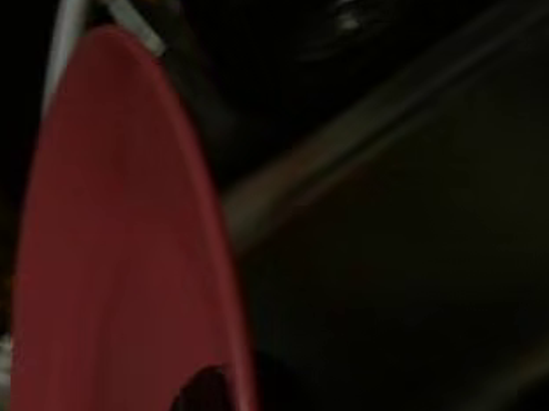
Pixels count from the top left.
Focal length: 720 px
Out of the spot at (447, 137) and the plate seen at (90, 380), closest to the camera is the plate seen at (90, 380).
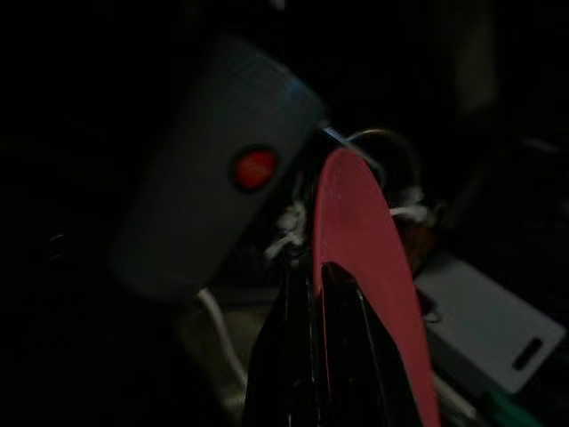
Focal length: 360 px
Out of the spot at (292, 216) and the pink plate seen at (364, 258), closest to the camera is the pink plate seen at (364, 258).
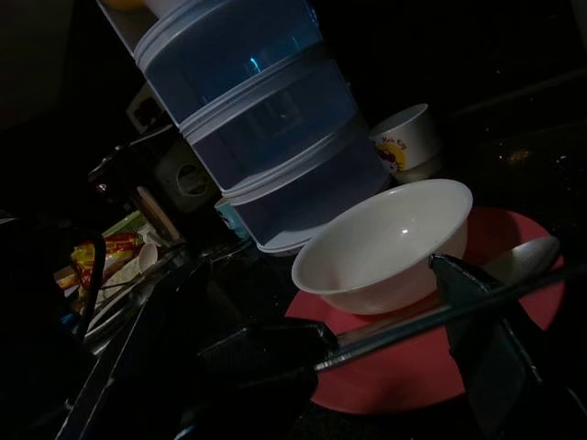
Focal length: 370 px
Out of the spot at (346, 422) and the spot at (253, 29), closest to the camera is the spot at (346, 422).
